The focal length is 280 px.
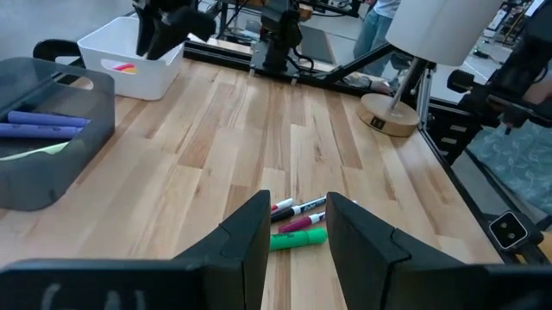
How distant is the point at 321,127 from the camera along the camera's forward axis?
1.902 ft

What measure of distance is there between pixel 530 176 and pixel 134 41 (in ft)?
8.71

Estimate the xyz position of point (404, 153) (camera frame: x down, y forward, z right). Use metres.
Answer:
(-0.007, 0.571, 0.261)

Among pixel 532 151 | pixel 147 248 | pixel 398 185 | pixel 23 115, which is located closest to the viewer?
pixel 147 248

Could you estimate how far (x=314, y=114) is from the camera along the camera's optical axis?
2.009ft

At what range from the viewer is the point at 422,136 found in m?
0.65

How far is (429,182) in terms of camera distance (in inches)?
20.10

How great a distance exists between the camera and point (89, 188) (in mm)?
341

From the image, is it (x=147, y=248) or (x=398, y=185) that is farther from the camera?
(x=398, y=185)

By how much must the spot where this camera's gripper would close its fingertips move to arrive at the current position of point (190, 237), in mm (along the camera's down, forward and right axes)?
(74, 212, -111)

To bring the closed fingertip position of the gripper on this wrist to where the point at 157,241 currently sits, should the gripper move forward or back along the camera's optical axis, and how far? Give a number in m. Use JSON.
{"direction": "forward", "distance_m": 0.200}

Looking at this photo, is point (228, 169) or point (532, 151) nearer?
point (228, 169)

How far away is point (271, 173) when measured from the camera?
43.6 centimetres

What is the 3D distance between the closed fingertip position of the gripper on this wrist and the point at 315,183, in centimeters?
33.6

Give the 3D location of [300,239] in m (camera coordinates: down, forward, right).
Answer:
(0.100, 0.338, 0.028)

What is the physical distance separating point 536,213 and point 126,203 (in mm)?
2657

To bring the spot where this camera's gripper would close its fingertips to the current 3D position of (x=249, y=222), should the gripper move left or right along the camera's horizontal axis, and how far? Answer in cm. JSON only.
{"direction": "left", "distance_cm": 1.8}

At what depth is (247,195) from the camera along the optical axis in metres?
0.39

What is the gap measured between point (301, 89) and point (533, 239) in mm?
515

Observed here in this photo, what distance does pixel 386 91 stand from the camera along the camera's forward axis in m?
0.75

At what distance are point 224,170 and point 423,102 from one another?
530 mm

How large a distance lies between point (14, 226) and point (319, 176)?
1.255 ft

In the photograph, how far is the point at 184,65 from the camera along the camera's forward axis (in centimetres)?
66.1

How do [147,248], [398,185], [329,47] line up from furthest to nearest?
[329,47]
[398,185]
[147,248]

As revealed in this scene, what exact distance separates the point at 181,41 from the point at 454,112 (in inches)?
28.04

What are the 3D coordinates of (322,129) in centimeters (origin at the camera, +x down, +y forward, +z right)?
(-5.6, 57.1, 9.1)

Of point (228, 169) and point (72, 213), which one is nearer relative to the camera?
point (72, 213)
